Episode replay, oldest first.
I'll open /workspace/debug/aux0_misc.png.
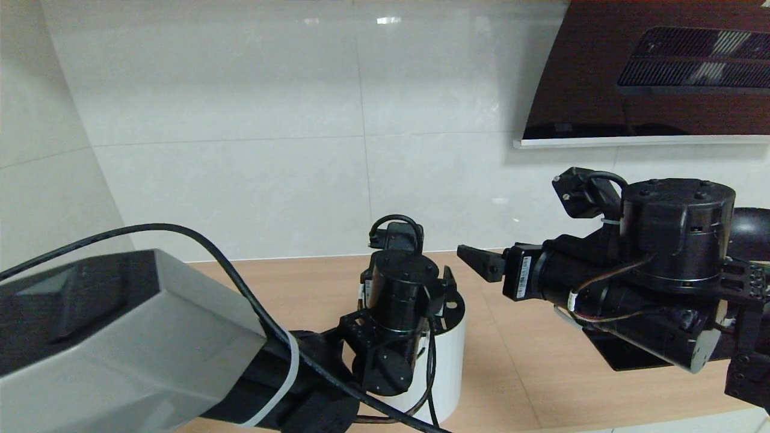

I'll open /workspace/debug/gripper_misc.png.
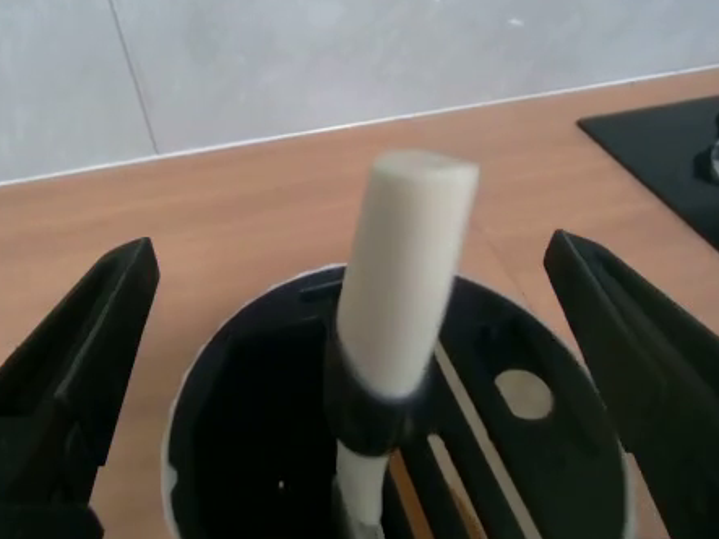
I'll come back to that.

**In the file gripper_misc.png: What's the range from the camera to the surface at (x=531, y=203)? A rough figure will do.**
55 centimetres.

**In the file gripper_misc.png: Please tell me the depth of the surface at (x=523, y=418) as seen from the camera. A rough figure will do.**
16 centimetres.

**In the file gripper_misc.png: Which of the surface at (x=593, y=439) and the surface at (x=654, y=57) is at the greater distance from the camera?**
The surface at (x=654, y=57).

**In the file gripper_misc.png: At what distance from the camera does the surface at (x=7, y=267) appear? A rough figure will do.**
46 centimetres.

